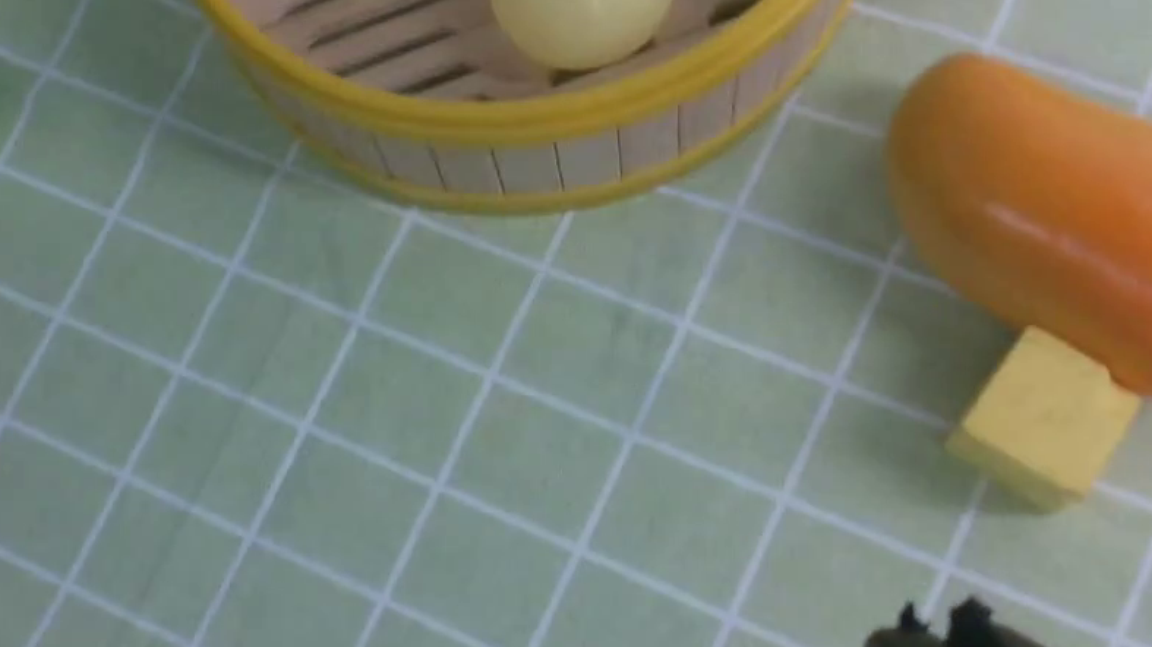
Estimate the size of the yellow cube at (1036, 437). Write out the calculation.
True span ≈ 4.0 cm
Opposite edges: (1005, 486), (1089, 357)
Span in pixels = √((1089 - 1005)² + (486 - 357)²) = 154 px
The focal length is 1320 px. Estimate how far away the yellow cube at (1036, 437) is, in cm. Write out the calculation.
Distance from the camera = focal length × true span / span in pixels = 1320 × 4.0 / 154 = 34.3 cm
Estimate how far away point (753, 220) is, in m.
0.410
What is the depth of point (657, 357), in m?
0.410
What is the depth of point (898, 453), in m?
0.386
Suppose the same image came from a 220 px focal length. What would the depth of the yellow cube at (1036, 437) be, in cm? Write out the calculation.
Distance from the camera = focal length × true span / span in pixels = 220 × 4.0 / 154 = 5.7 cm
